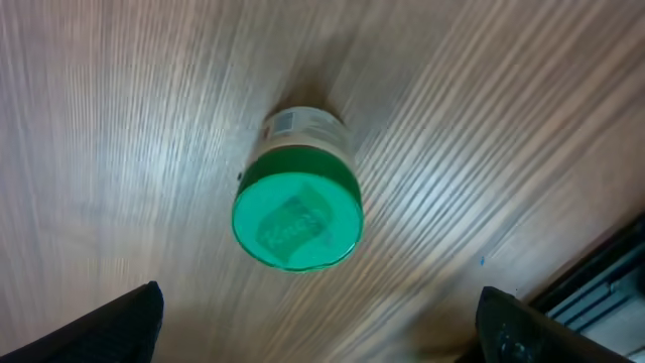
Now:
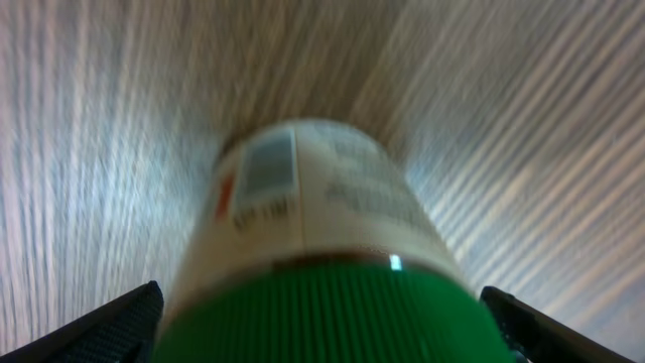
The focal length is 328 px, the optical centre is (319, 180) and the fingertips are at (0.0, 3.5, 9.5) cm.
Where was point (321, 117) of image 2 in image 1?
[311, 106]
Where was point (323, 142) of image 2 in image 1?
[308, 117]
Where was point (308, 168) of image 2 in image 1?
[297, 124]
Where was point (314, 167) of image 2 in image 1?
[300, 124]
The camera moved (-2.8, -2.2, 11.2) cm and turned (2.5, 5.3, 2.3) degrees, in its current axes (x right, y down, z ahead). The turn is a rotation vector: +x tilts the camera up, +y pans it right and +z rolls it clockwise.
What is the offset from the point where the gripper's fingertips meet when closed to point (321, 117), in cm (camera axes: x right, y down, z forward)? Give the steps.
In image 1: (311, 106)
Lens distortion: small
Corrected for the turn = (311, 106) rotated by (-2.5, -5.3, -2.3) degrees = (278, 121)
Parallax in x = 278 − 321 = -43 px
Pixels from centre = 278 − 319 = -41 px
Depth = (focal length × move right − pixels from centre × move ahead) ÷ parallax = (328 × (-2.8) − (-41) × 11.2) ÷ (-43) = (-918.4 − (-459.2)) ÷ (-43) = -459.2 ÷ (-43) = 10.7 cm
Right of the camera = (x − centre x) × depth ÷ focal length = (321 − 319) × 10.7 ÷ 328 = 0.1 cm
Down from the camera = (y − centre y) × depth ÷ focal length = (117 − 180) × 10.7 ÷ 328 = -2.1 cm
Offset = (right, down, depth) − fingertips = (0.1, -2.1, 10.7) − (0.0, 3.5, 9.5) = (0.1, -5.6, 1.2) cm
Would the fingertips close on that exact spot? no
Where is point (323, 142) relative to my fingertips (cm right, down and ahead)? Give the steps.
In image 1: (308, 117)
Lens distortion: small
Corrected for the turn = (308, 117) rotated by (-2.5, -5.3, -2.3) degrees = (275, 132)
Parallax in x = 275 − 323 = -48 px
Pixels from centre = 275 − 319 = -44 px
Depth = (focal length × move right − pixels from centre × move ahead) ÷ parallax = (328 × (-2.8) − (-44) × 11.2) ÷ (-48) = (-918.4 − (-492.8)) ÷ (-48) = -425.6 ÷ (-48) = 8.9 cm
Right of the camera = (x − centre x) × depth ÷ focal length = (323 − 319) × 8.9 ÷ 328 = 0.1 cm
Down from the camera = (y − centre y) × depth ÷ focal length = (142 − 180) × 8.9 ÷ 328 = -1.0 cm
Offset = (right, down, depth) − fingertips = (0.1, -1.0, 8.9) − (0.0, 3.5, 9.5) = (0.1, -4.5, -0.6) cm
Would the fingertips close on that exact spot? no
